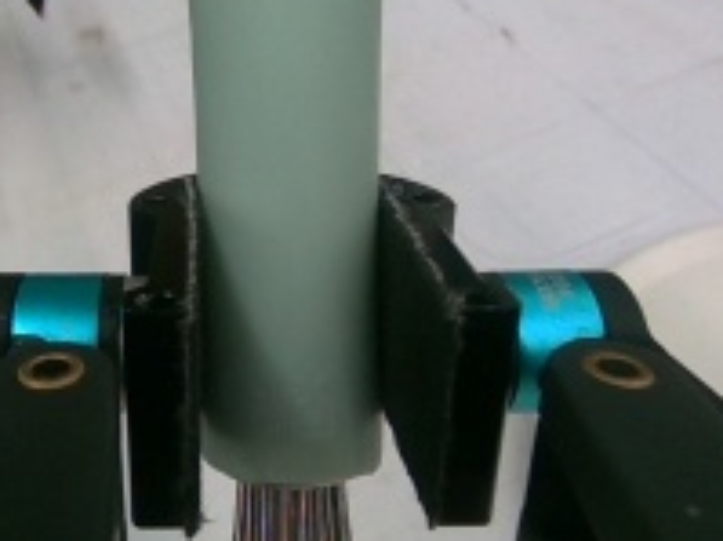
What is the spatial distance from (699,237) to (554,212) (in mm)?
55

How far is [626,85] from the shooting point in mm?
411

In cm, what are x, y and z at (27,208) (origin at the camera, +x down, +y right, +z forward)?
(-3.1, -16.8, 37.5)

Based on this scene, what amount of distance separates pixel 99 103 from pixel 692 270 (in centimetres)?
30.4

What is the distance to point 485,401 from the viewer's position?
77 mm

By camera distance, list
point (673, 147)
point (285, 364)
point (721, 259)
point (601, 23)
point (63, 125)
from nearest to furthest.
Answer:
point (285, 364)
point (721, 259)
point (673, 147)
point (63, 125)
point (601, 23)

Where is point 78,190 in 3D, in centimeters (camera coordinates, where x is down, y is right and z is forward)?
(-4.0, -14.4, 38.3)

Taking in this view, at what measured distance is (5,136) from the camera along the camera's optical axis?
1.360ft

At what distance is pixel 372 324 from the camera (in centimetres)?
9.8

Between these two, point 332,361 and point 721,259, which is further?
point 721,259

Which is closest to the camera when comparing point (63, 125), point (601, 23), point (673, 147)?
point (673, 147)

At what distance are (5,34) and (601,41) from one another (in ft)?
1.193

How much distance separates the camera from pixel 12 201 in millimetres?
380

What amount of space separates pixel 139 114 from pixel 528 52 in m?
0.210

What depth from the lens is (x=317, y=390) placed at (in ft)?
0.312

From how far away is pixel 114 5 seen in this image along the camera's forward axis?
19.63 inches

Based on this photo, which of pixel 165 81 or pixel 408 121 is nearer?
pixel 408 121

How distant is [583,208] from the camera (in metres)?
0.359

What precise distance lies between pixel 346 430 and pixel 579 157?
307mm

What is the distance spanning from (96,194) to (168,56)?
11.9 centimetres

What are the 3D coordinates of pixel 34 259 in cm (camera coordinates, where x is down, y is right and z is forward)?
(-0.4, -15.4, 35.3)

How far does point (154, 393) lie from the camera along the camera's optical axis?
0.072 metres

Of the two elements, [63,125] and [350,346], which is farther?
[63,125]
